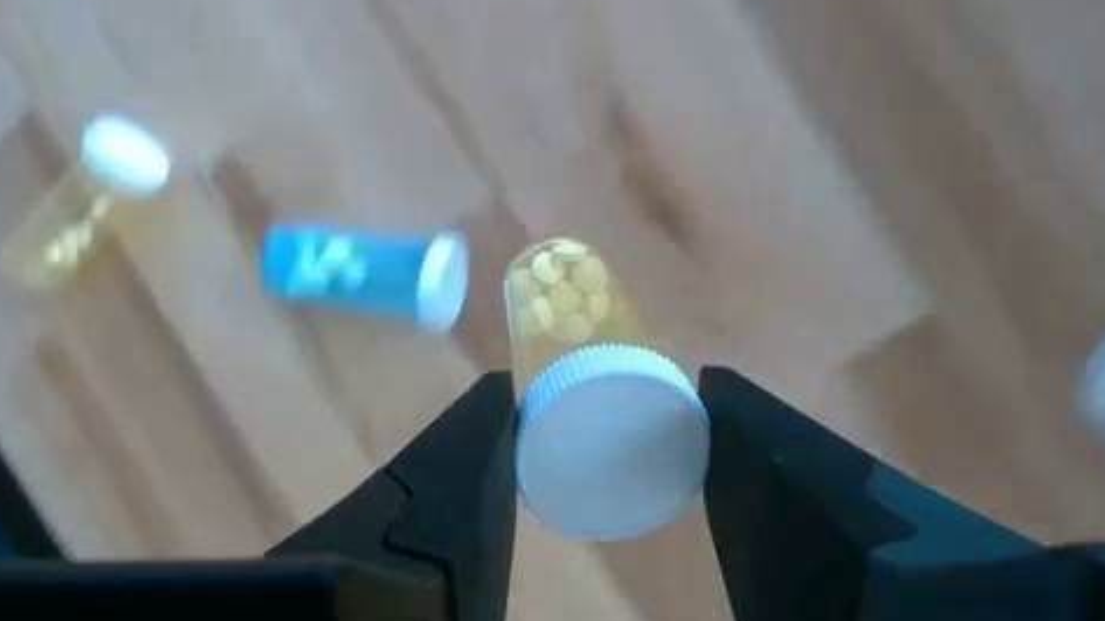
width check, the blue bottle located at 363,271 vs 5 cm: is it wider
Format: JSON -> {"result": false}
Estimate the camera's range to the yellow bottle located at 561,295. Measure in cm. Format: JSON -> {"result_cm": 15.6}
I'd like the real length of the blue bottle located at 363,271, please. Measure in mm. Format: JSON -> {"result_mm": 70}
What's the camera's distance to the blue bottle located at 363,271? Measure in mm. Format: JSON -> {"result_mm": 240}
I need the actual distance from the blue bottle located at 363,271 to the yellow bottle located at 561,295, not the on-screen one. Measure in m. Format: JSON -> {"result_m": 0.103}
